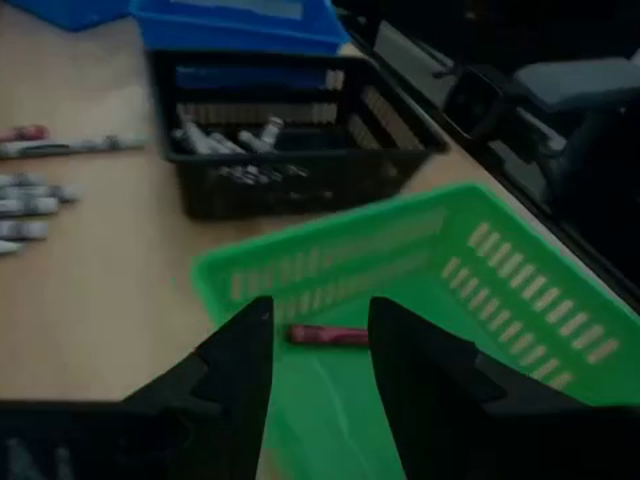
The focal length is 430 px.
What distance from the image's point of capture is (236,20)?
38.0 cm

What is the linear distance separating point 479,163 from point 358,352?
8.46 inches

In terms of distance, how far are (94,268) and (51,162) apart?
3.47 inches

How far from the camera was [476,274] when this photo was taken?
0.225 m

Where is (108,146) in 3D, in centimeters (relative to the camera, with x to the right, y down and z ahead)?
(-13.1, -5.8, 25.8)

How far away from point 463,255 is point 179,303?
14.4cm

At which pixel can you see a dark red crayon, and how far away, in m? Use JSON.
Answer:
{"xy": [326, 338], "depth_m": 0.194}

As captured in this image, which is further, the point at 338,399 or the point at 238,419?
the point at 338,399

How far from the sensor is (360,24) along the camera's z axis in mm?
688

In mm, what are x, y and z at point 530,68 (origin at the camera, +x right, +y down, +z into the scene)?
(344, -282, 739)

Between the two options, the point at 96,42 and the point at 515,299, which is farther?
the point at 96,42

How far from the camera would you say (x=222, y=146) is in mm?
270

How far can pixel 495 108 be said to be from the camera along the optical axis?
0.331m

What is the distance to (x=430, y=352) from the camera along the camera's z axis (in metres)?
0.076

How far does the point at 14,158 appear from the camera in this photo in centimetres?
23.6

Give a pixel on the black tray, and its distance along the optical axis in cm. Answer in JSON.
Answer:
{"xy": [236, 138], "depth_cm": 29.4}

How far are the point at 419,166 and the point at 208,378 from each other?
0.691ft

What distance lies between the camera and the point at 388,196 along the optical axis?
0.270m

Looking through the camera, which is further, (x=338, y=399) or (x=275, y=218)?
(x=275, y=218)
